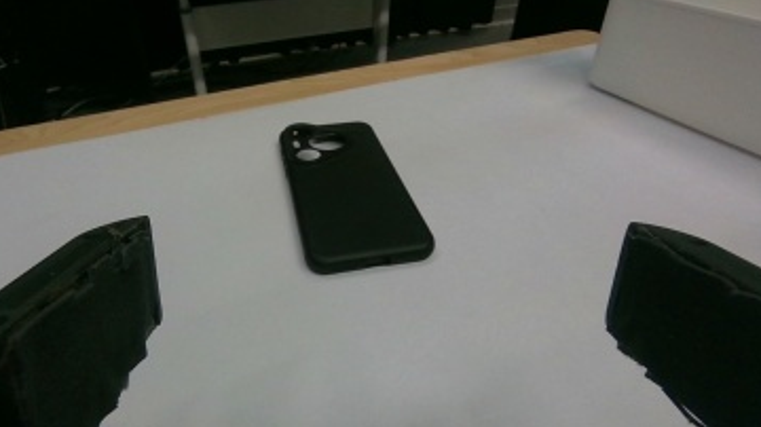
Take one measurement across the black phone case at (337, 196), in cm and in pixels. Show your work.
Real span: about 7.6 cm
Opposite edges: (295, 206), (402, 182)
Span in the image = sqrt((402 - 295)^2 + (206 - 182)^2) = 110 px
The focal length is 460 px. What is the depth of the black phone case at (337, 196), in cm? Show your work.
Distance = focal length * real span / span in the image = 460 * 7.6 / 110 = 31.8 cm
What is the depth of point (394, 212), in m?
0.292
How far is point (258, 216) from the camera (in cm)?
30.4
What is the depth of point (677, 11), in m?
0.375
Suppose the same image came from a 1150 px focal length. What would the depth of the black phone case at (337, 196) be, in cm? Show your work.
Distance = focal length * real span / span in the image = 1150 * 7.6 / 110 = 79.5 cm
